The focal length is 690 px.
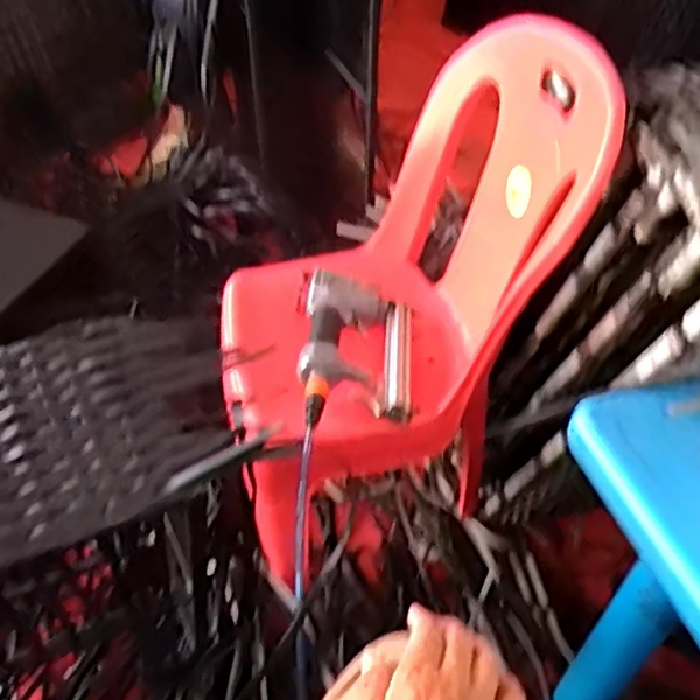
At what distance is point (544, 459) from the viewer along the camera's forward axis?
82.0 centimetres

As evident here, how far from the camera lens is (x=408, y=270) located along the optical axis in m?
0.973

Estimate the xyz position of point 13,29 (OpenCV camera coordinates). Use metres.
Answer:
(-1.047, -0.996, 2.152)

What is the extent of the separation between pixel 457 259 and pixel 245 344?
1.045 feet

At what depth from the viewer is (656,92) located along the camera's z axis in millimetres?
673

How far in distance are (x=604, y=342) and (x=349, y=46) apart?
1121 mm

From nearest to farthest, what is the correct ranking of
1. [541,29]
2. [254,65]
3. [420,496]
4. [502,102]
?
[541,29] → [502,102] → [420,496] → [254,65]

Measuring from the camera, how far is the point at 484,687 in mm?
427

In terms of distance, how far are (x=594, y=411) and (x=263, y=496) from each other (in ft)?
1.345

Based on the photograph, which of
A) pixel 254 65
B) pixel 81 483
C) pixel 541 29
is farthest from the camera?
pixel 254 65

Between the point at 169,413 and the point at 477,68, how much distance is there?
1.873 ft

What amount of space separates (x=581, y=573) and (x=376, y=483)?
13.59 inches

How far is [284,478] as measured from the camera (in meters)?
0.841

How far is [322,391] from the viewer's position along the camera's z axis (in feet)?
2.595

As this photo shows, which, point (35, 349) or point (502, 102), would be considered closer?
point (35, 349)

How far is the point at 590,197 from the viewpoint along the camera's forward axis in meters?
0.611

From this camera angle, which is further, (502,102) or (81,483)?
(502,102)

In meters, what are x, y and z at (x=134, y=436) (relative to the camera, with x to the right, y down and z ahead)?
(-0.170, 0.069, 0.546)

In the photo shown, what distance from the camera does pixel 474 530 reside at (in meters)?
1.057

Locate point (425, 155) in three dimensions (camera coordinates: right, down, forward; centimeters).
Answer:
(10.0, -25.8, 92.1)

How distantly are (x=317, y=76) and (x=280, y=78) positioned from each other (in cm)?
9.2

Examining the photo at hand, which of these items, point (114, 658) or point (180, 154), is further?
point (180, 154)

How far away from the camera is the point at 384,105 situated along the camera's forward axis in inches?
109.52
